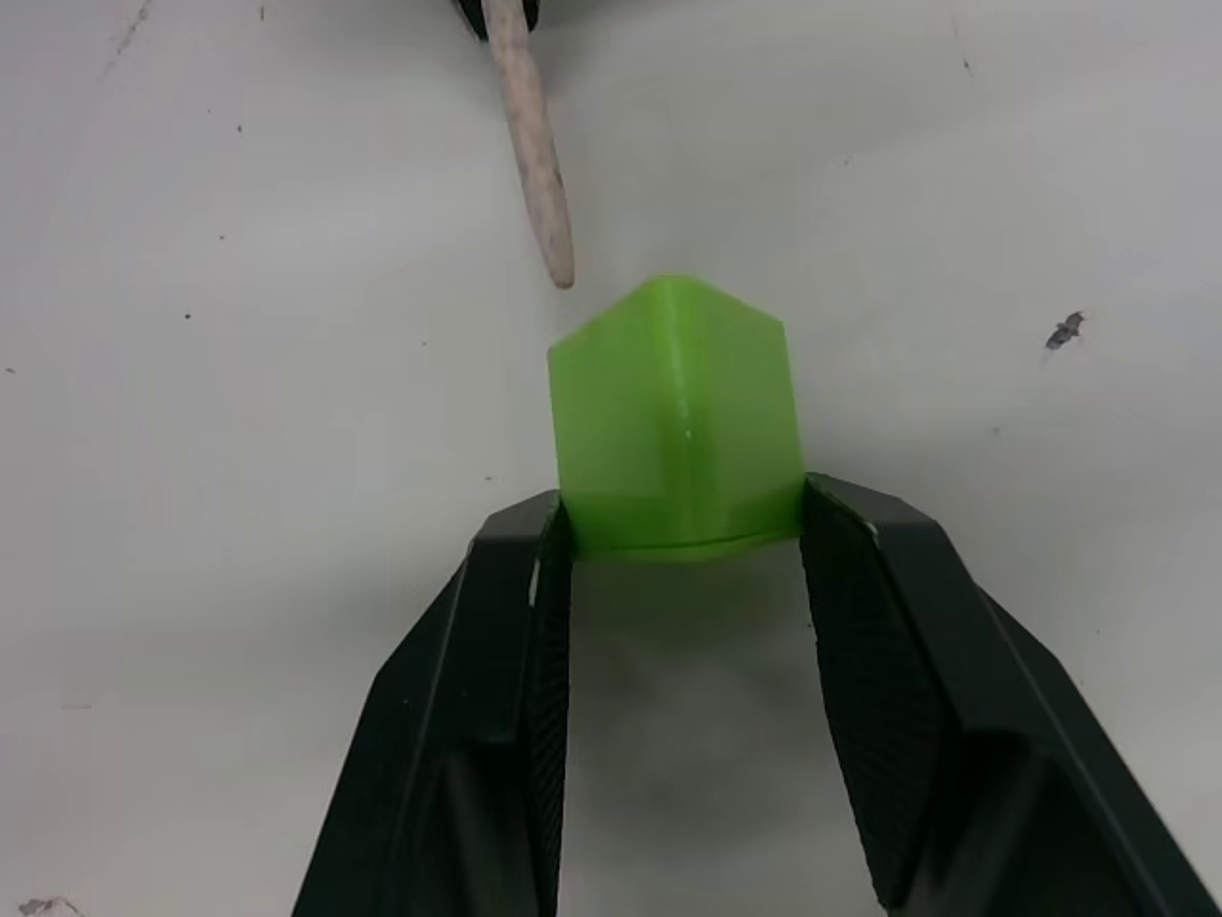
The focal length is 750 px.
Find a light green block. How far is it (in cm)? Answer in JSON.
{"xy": [673, 390], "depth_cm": 7.8}
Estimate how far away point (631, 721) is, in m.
0.093
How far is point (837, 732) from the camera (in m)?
0.080
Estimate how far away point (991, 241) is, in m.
0.109
